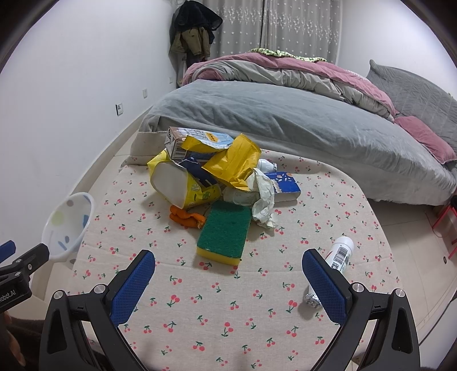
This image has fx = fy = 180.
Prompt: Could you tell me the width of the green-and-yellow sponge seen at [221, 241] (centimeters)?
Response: About 6 centimeters.

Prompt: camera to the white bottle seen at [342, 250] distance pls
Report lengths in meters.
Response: About 0.20 meters.

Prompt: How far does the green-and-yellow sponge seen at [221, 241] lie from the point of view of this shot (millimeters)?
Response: About 219 millimeters.

